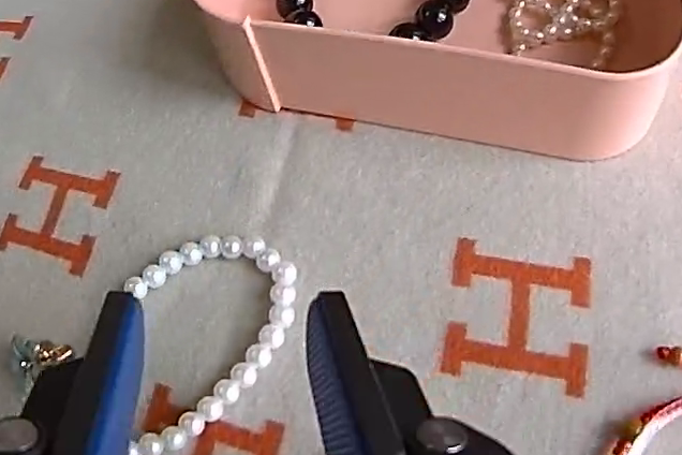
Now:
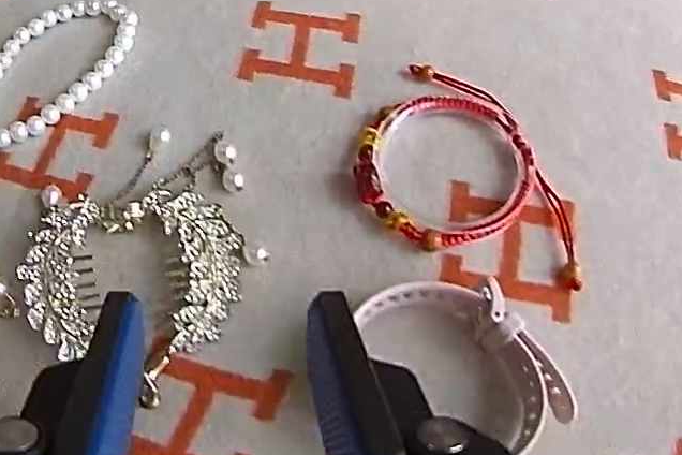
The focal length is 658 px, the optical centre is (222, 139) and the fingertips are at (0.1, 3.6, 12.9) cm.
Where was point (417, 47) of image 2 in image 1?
[662, 311]
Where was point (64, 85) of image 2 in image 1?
[206, 377]
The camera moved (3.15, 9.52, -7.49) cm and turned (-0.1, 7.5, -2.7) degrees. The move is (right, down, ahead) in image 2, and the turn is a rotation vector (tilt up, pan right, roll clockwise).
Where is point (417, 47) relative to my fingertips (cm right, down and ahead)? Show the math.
Match in image 1: (662, 311)
Lens distortion: too large to triangulate
Estimated depth ~ 25.7 cm
Right of the camera ~ 7.9 cm
Down from the camera ~ -3.7 cm
From the fingertips = (right, down, depth) - fingertips = (7.9, -3.7, 25.7) - (0.1, 3.6, 12.9) = (7.8, -7.3, 12.8) cm
Between the fingers? no
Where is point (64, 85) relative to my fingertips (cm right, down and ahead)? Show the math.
Match in image 1: (206, 377)
Lens distortion: small
Without the rotation = (206, 377) rotated by (0.1, -7.5, 2.7) degrees = (108, 376)
Shift in y = 376 - 85 = 291 px
Pixels from centre = 376 - 139 = 237 px
Depth = (focal length * move down - pixels from centre * move ahead) / shift = (658 * 9.52 - 237 * (-7.49)) / 291 = (6264.16 - (-1775.13)) / 291 = 8039.29 / 291 = 27.6 cm
Right of the camera ~ -6.8 cm
Down from the camera ~ -2.3 cm
From the fingertips = (right, down, depth) - fingertips = (-6.8, -2.3, 27.6) - (0.1, 3.6, 12.9) = (-6.9, -5.9, 14.7) cm
Between the fingers? no
